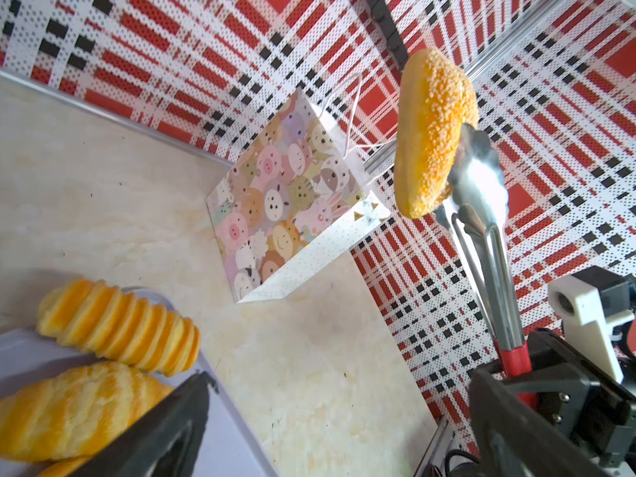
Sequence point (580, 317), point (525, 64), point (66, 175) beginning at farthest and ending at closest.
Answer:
point (525, 64), point (66, 175), point (580, 317)

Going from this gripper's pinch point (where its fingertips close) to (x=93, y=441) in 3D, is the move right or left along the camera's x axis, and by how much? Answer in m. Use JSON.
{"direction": "left", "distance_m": 0.182}

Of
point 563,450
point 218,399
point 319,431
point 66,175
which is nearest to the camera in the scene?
point 563,450

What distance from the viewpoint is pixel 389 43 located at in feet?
1.85

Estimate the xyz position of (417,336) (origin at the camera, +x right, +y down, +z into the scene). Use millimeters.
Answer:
(310, 280, 804)

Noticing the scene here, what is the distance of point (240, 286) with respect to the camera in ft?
1.48

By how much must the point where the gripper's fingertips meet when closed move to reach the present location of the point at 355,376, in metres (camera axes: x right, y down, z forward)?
(0.073, 0.218, 0.461)

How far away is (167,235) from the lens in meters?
0.43

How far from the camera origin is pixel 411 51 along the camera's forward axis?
64.6 centimetres

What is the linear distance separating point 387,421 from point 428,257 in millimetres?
443

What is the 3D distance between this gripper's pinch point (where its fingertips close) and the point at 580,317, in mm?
245

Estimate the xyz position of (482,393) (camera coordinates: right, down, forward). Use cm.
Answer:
(5.1, 4.5, 8.0)

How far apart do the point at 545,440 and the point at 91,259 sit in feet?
1.38

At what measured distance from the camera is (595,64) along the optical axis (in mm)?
613

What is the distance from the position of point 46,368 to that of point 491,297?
39.5 cm

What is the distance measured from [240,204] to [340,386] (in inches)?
14.46

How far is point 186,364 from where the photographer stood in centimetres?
31.6

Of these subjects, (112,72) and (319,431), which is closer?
(319,431)

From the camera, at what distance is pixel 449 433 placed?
694 millimetres

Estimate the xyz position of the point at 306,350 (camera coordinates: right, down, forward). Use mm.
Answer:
(-18, 194, 503)

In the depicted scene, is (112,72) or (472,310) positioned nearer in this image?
(112,72)

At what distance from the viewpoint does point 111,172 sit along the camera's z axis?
1.387 feet

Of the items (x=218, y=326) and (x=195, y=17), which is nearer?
(x=218, y=326)

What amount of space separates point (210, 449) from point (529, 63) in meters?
1.05

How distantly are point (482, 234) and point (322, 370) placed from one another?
39.7cm

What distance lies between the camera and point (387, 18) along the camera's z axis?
0.52m

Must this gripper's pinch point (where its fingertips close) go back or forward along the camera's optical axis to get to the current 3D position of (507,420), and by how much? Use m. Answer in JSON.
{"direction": "back", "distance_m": 0.026}
